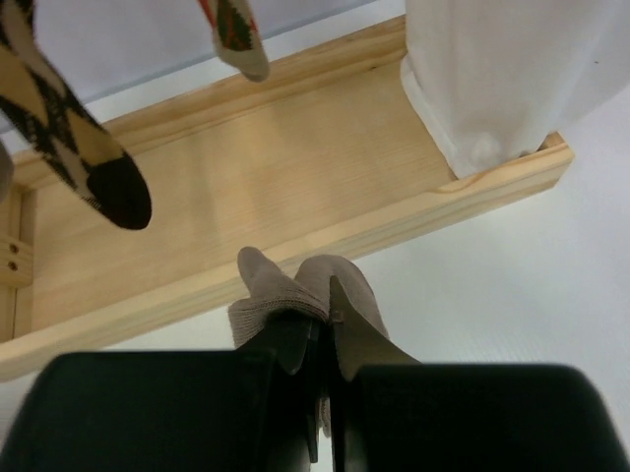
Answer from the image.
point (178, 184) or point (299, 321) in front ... point (299, 321)
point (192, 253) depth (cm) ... 39.4
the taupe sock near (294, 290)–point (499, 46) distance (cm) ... 27.8
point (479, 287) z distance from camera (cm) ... 33.9
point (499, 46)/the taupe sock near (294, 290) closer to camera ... taupe sock near (294, 290)
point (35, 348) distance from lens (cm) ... 32.5
